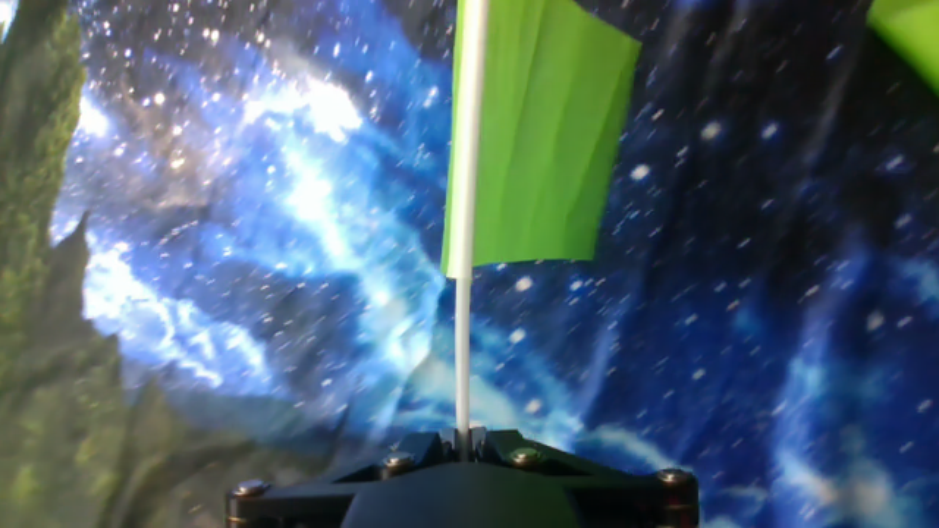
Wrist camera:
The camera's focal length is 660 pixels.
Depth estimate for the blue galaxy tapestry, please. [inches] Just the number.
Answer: 20.7
